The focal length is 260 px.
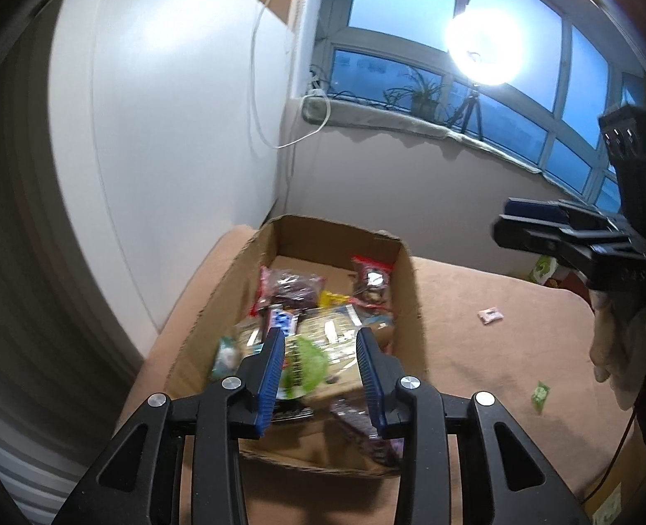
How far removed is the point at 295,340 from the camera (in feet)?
0.51

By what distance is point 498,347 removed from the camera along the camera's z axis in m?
0.26

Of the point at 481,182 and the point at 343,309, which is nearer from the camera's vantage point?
the point at 343,309

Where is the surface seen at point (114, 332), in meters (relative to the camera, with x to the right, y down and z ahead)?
(-0.182, 0.059, 0.161)

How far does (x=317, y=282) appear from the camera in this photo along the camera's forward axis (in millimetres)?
256

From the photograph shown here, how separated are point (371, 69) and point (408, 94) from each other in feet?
0.94

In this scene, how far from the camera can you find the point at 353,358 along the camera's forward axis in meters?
0.19

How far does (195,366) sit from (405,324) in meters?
0.19

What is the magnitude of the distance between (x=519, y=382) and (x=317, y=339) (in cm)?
26.7

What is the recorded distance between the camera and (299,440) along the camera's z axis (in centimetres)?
16.2

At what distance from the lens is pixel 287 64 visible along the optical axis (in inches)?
19.87

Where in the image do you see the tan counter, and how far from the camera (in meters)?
(470, 367), 0.237 meters

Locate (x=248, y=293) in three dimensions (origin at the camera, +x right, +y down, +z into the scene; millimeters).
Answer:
(-78, 32, 257)

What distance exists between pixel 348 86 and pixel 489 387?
1.47 meters

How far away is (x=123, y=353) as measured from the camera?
0.594 feet

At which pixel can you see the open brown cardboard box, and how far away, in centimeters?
(410,309), 23.0 centimeters

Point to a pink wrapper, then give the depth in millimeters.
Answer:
(490, 315), 304 millimeters

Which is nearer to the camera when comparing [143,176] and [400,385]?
[400,385]

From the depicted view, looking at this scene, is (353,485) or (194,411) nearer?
(194,411)

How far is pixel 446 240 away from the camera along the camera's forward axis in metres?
0.83
